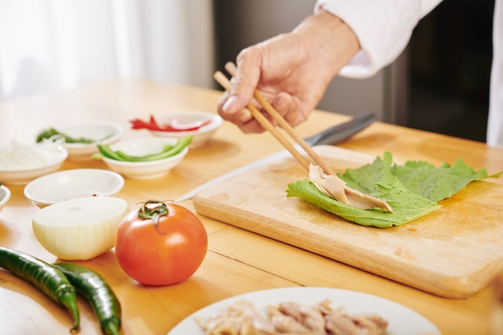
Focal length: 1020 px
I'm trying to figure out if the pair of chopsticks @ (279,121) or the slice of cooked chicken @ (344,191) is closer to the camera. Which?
It's the slice of cooked chicken.
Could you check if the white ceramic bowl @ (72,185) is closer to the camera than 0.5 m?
no
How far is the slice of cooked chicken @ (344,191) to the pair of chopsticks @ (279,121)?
Looks like 0.201 m.
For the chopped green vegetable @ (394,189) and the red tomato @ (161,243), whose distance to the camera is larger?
That would be the chopped green vegetable.
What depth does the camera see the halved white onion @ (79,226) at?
About 0.840 m from the camera.
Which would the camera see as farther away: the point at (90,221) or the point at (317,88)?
It would be the point at (317,88).
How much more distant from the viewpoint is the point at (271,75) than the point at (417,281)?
It's 0.338 m farther away.
